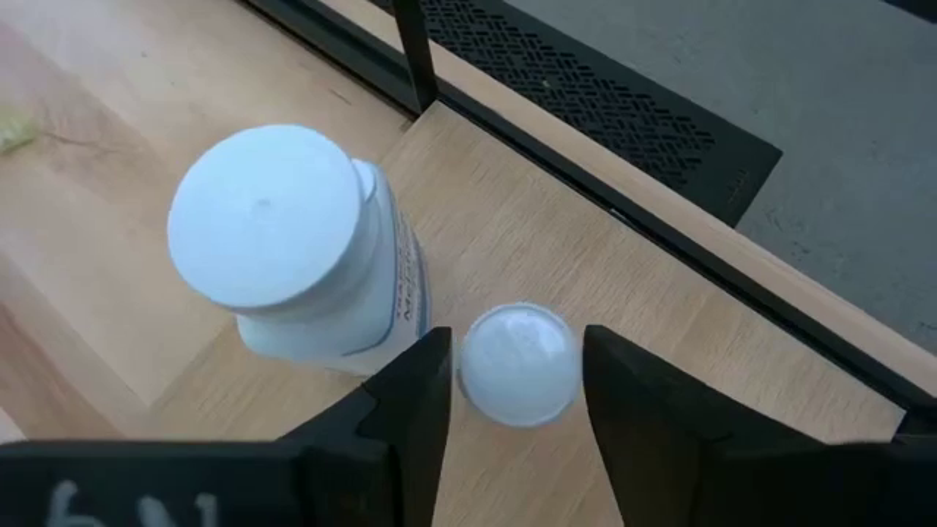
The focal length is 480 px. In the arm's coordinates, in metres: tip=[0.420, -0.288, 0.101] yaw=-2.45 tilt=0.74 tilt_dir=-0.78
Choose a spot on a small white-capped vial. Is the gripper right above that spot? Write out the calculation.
Small white-capped vial: pixel (519, 363)
Where the gripper would land: (521, 345)
Error right in the image ≈ -0.001 m
Error up in the image ≈ -0.006 m
Image right, in the arm's axes = (cos(yaw), sin(yaw)) = (cos(-2.45), sin(-2.45)) = (-0.770, -0.638)
Image up, in the arm's axes = (-sin(yaw), cos(yaw)) = (0.638, -0.770)
Move = error right · image right + error up · image up = -0.001 · (-0.770, -0.638) + (-0.006) · (0.638, -0.770) = (-0.003, 0.005) m
Goal = tip + move = (0.420, -0.288) + (-0.003, 0.005) = (0.417, -0.283) m
Distance to move = √((-0.003)² + 0.005²) = 0.006 m
Lined up (within 0.02 m)? 0.006 < 0.02, so yes
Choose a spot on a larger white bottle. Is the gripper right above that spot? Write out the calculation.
Larger white bottle: pixel (300, 240)
Where the gripper would land: (521, 345)
Error right in the image ≈ -0.040 m
Error up in the image ≈ 0.014 m
Image right, in the arm's axes = (cos(yaw), sin(yaw)) = (cos(-2.45), sin(-2.45)) = (-0.770, -0.638)
Image up, in the arm's axes = (-sin(yaw), cos(yaw)) = (0.638, -0.770)
Move = error right · image right + error up · image up = -0.040 · (-0.770, -0.638) + 0.014 · (0.638, -0.770) = (0.040, 0.015) m
Goal = tip + move = (0.420, -0.288) + (0.040, 0.015) = (0.460, -0.273) m
Distance to move = √(0.040² + 0.015²) = 0.043 m
Lined up (within 0.02 m)? 0.043 ≥ 0.02, so no
